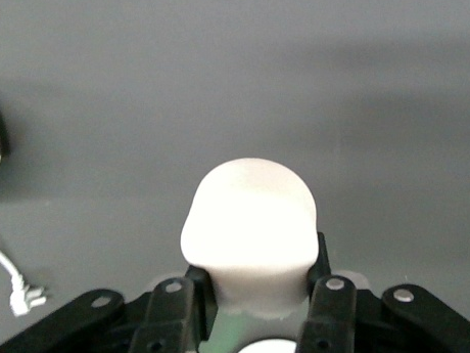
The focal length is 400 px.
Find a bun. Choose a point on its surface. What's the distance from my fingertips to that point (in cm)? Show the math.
Where the fingertips would meet: at (265, 272), depth ~ 16.4 cm
Bun: at (251, 225), depth ~ 13.5 cm
Forward = object depth - fingertip depth = 13.5 - 16.4 = -2.9 cm
Right of the fingertips ~ -0.3 cm
Down from the fingertips ~ -2.7 cm
Distance = sqrt(forward**2 + right**2 + down**2) = sqrt((-2.9)**2 + (-0.3)**2 + (-2.7)**2) = 4.0 cm
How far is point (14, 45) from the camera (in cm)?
43.5
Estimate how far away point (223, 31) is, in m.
0.43
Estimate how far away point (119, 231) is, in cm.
53.9
